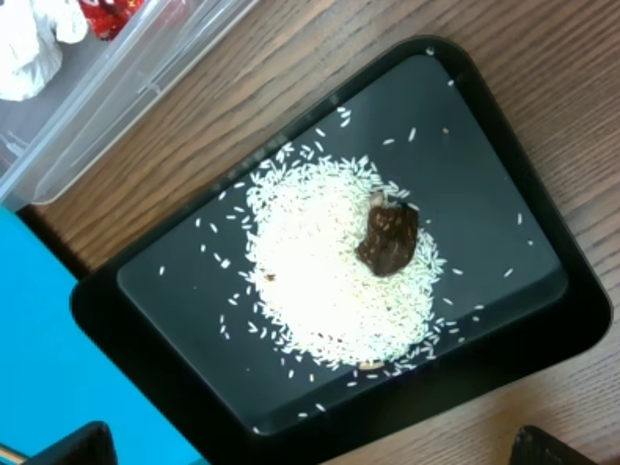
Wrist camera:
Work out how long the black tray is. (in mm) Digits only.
274
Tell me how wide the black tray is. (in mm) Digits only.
194
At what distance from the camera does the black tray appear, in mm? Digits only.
372
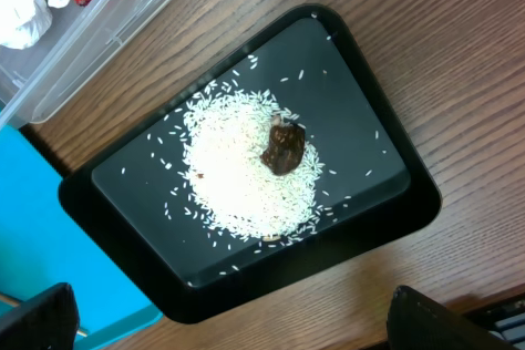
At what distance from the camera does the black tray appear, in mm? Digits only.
372
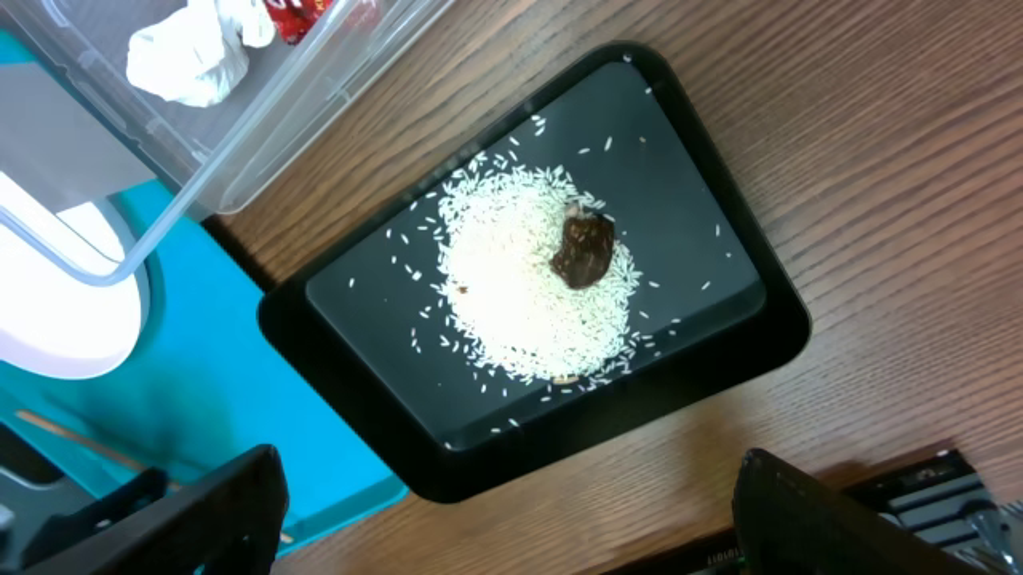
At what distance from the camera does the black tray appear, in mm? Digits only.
382
